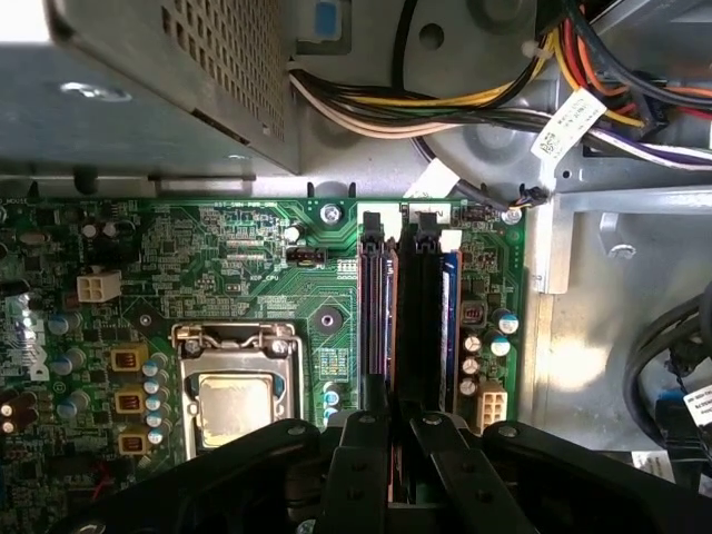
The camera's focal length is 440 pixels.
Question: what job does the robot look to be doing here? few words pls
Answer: Inserting or removing a RAM stick

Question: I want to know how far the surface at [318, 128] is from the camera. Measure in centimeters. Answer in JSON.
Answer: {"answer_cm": 17.8}

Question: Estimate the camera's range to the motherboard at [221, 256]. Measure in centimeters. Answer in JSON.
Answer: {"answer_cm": 17.7}

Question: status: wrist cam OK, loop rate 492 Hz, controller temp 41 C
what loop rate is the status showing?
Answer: The loop rate is 492 Hz.

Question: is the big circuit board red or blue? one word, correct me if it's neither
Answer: Green

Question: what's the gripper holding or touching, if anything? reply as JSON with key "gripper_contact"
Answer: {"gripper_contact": "RAM module"}

